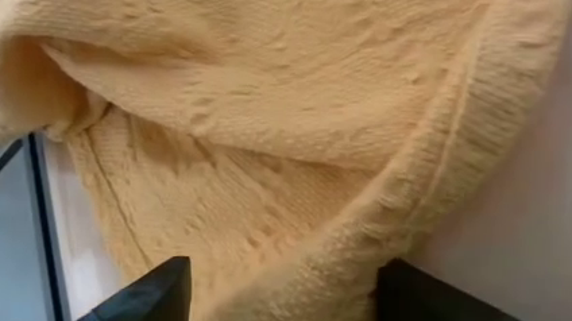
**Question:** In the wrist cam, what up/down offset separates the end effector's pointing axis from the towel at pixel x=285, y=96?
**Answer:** up by 3.9 cm

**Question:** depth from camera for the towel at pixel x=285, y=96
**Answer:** 12.2 cm

